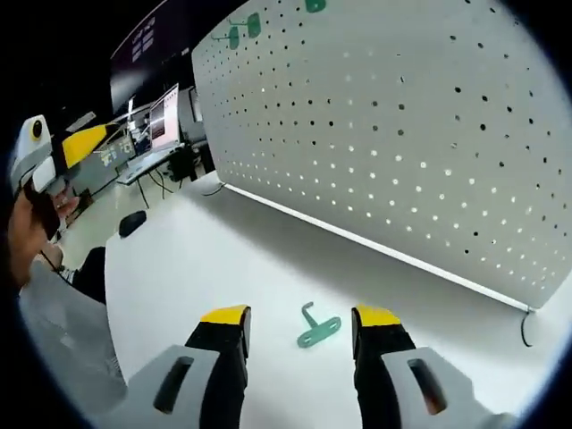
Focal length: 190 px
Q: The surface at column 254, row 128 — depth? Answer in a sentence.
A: From the viewpoint of this photo, the surface at column 254, row 128 is 268 mm away.
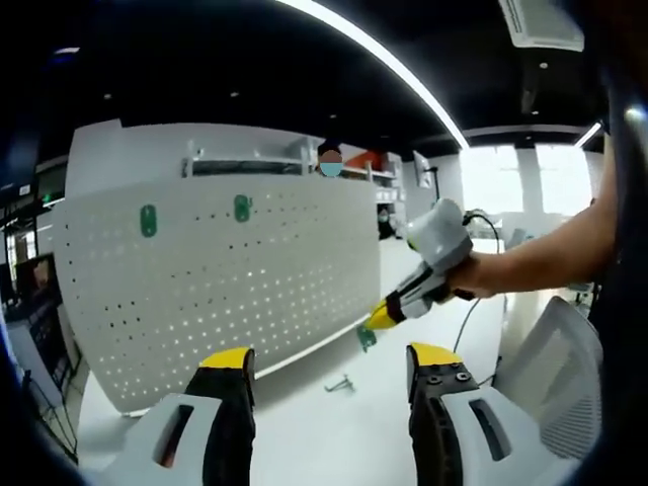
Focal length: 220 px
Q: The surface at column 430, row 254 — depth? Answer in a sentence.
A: From the viewpoint of this photo, the surface at column 430, row 254 is 226 mm away.
